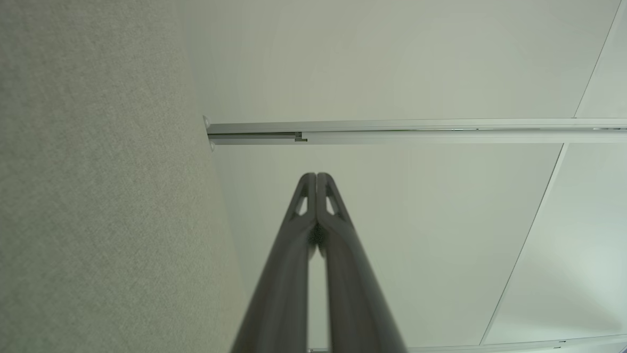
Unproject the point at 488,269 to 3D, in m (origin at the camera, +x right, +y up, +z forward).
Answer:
(0.659, -0.349, 0.963)

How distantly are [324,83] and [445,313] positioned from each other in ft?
3.505

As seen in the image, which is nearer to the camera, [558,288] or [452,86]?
[452,86]

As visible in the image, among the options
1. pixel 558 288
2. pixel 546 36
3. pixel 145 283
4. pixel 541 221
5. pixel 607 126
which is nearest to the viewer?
pixel 145 283

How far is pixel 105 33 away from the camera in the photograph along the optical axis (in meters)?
0.196

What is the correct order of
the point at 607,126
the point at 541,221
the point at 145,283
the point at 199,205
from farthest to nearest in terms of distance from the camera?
the point at 541,221 > the point at 607,126 > the point at 199,205 > the point at 145,283

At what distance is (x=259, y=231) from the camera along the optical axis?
2.943 ft

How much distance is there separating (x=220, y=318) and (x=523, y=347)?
1.524m

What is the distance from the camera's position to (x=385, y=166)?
0.770 metres

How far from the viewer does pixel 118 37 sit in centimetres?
21.0

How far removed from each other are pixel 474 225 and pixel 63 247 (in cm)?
100.6

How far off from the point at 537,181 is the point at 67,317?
1.057 m

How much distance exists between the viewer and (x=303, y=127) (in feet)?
2.328

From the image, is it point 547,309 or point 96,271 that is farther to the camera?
point 547,309

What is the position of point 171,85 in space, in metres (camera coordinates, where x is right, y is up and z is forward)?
(-0.164, 0.106, 0.298)

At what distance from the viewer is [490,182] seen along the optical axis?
2.579ft

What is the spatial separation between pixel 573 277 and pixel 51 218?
1.496 meters

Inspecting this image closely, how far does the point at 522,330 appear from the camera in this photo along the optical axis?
3.771 feet

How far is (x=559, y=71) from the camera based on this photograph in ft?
2.030

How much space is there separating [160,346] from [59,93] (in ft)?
0.782

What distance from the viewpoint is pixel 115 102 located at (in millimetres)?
207

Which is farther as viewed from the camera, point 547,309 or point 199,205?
point 547,309

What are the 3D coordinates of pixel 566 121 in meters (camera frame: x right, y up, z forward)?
(0.715, 0.154, 0.677)
